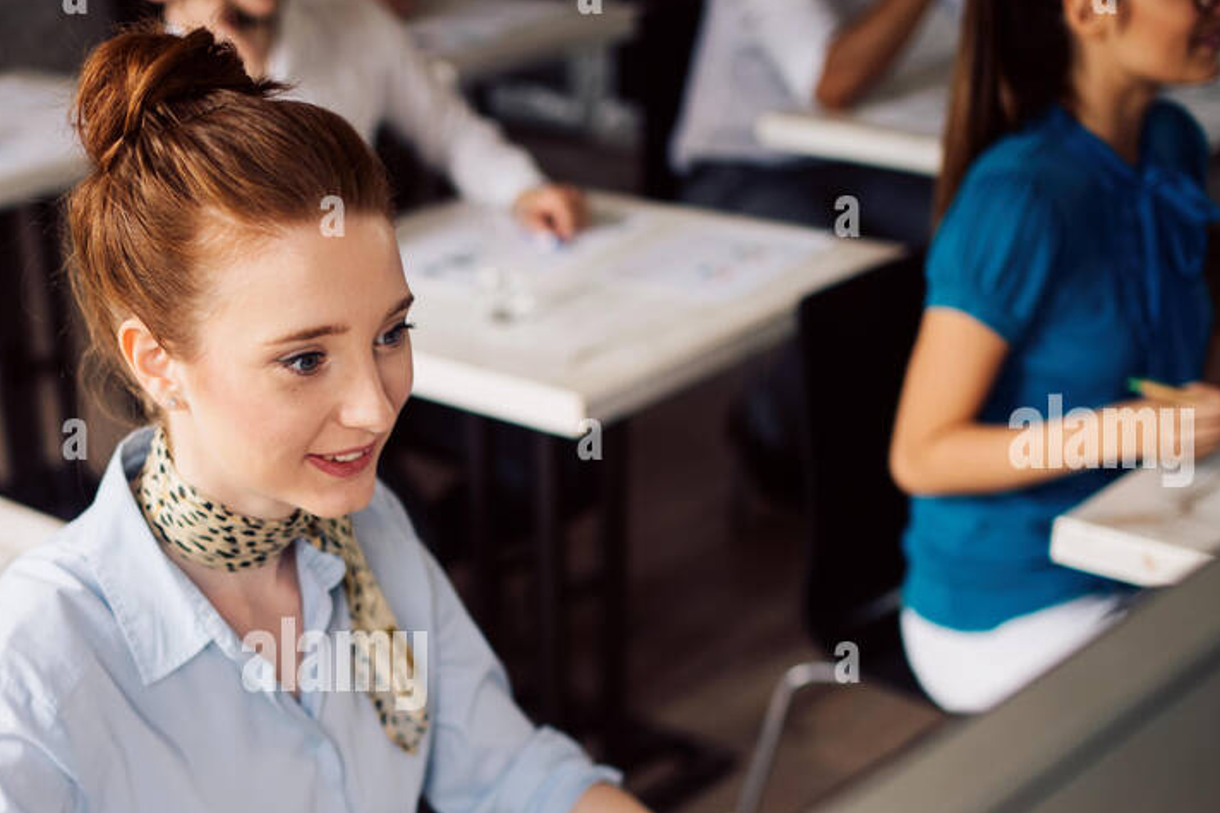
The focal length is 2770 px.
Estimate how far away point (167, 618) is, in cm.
154.0
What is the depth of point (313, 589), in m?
1.634
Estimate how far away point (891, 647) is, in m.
2.420
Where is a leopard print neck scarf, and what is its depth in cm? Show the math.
Pixel: (266, 542)
Edge pixels: (148, 460), (426, 697)
Size in pixels = sqrt((426 - 148)^2 + (697 - 460)^2) = 365 px
Actual size: about 21.0 cm
Distance from the camera = focal length * actual size / size in pixels = 2770 * 21.0 / 365 = 159.4 cm
